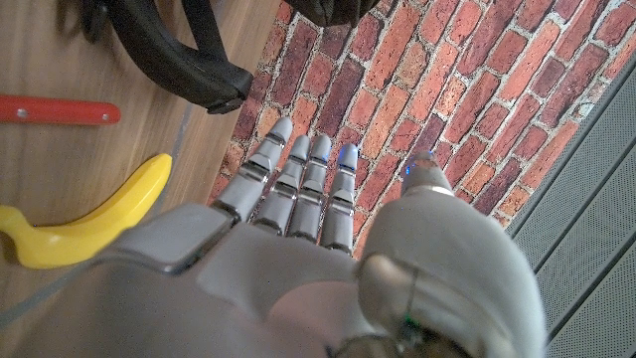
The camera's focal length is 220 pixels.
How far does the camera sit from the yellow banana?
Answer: roughly 23.0 cm
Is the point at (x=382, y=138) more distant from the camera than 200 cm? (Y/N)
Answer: N
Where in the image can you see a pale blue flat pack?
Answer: I don't see the pale blue flat pack anywhere in the frame.
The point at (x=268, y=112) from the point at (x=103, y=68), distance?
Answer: roughly 42.1 cm
